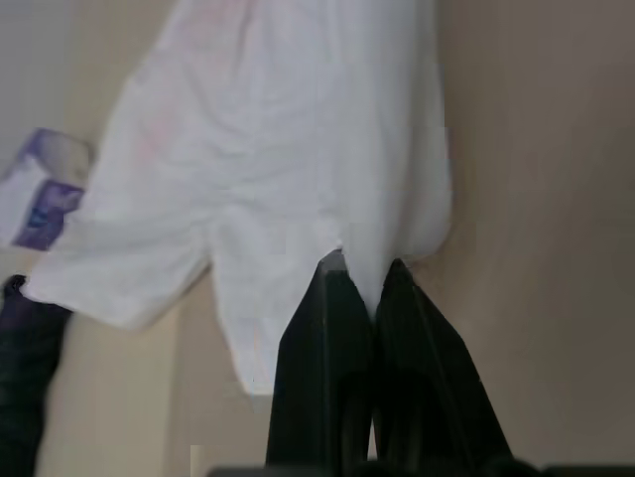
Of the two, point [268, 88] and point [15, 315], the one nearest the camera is point [268, 88].
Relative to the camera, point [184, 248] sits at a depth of 26 cm.
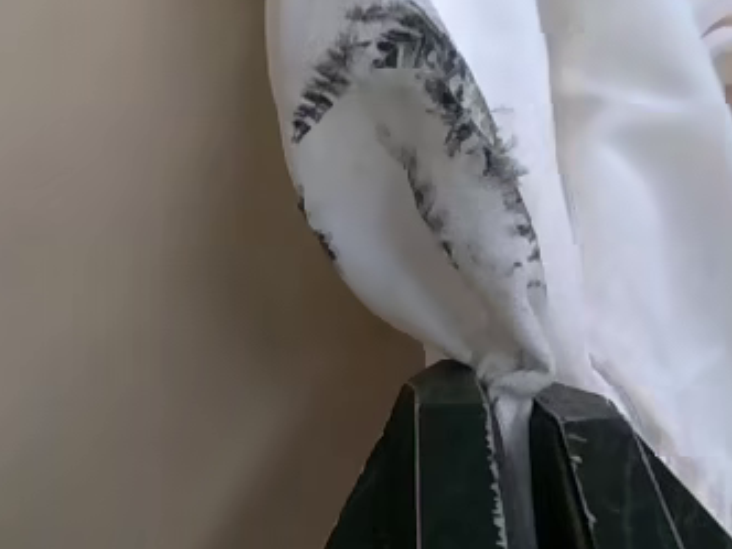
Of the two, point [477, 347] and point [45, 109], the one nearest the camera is point [477, 347].
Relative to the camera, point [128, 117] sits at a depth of 11 cm.
